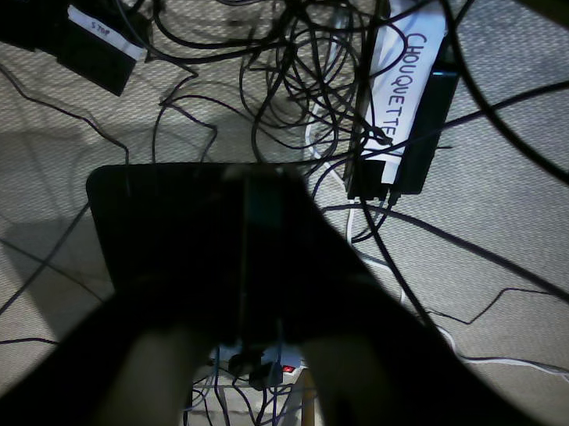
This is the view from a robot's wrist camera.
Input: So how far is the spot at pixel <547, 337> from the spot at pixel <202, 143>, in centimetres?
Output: 86.6 centimetres
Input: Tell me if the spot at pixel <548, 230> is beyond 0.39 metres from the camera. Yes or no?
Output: yes
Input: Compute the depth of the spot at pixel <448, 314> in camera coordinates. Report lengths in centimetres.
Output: 92.3 centimetres
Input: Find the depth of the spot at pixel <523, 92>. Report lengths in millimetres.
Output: 604 millimetres
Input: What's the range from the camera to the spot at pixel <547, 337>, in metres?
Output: 0.964 metres
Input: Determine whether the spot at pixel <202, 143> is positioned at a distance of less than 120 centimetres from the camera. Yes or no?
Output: yes
